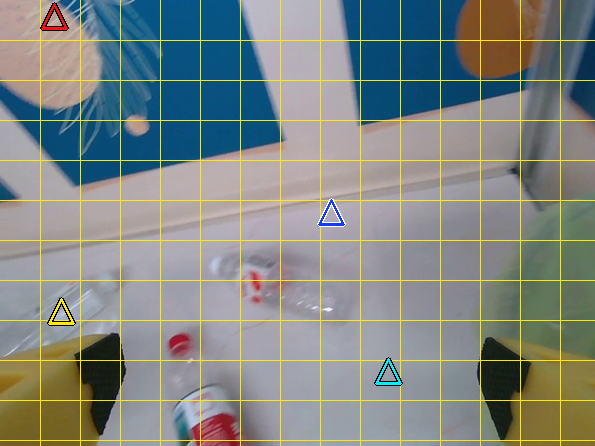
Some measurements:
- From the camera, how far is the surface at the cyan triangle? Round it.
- 44 centimetres
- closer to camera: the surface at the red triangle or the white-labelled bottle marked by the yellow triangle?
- The surface at the red triangle
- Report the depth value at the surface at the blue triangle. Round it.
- 65 centimetres
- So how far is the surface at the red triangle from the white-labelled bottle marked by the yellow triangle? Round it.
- 43 centimetres
